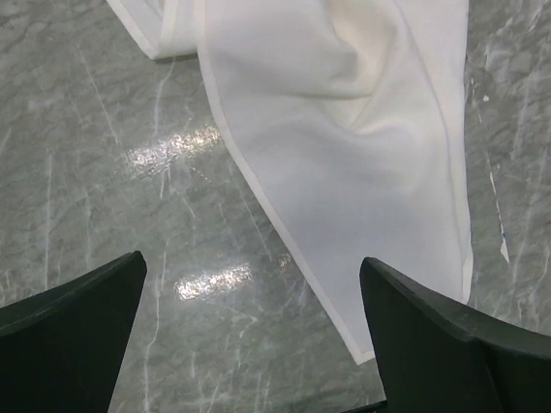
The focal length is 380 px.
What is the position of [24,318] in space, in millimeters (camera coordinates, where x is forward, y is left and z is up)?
(80, 55, -24)

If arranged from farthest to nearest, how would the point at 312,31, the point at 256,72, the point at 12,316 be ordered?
the point at 256,72, the point at 312,31, the point at 12,316

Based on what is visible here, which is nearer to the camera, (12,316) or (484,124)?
(12,316)

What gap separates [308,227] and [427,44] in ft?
0.60

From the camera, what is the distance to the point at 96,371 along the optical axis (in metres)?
0.11

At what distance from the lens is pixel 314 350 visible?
0.36 metres

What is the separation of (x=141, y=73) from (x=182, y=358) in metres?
0.26

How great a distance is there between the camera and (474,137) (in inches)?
13.46

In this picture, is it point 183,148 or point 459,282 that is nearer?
point 183,148

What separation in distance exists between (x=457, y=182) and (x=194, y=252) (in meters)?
0.24

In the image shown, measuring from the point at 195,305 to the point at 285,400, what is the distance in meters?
0.13

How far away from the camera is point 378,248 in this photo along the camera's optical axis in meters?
0.35

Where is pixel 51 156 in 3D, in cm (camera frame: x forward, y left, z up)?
(32.5, 19.5, 4.4)

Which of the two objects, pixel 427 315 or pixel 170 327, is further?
pixel 170 327

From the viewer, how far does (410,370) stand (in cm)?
9.8

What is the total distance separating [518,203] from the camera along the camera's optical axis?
35.0 cm

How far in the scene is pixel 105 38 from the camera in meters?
0.32

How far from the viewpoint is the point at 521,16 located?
332mm

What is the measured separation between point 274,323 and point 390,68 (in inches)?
9.54

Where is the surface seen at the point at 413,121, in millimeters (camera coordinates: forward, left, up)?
(327, -117, 73)

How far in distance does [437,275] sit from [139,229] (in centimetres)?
27.6

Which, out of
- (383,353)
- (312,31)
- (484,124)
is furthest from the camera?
(484,124)

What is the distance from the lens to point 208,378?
0.35m
